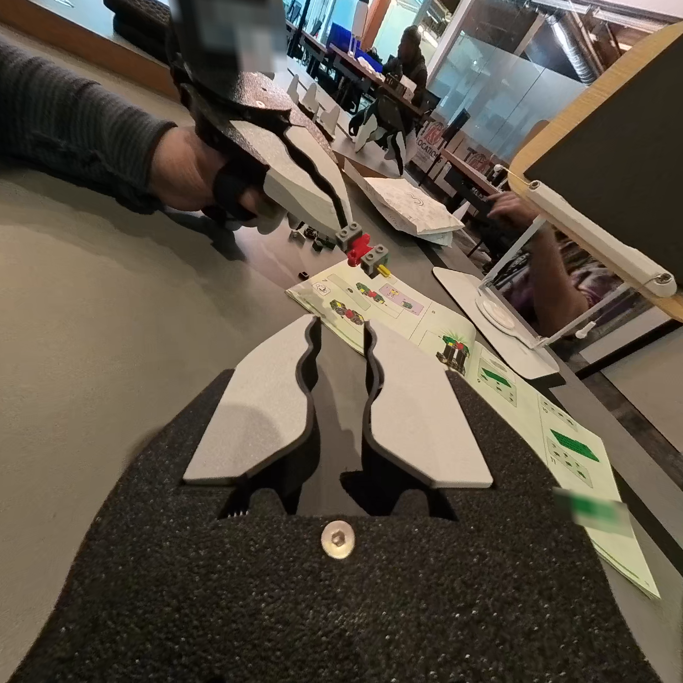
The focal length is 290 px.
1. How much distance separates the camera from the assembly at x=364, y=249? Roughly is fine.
18 centimeters
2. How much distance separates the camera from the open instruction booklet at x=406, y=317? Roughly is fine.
32 centimeters
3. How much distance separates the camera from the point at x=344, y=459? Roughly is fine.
18 centimeters
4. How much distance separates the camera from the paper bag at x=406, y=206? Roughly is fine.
48 centimeters
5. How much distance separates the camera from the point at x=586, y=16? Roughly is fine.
317 centimeters
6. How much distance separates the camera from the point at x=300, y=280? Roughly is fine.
28 centimeters
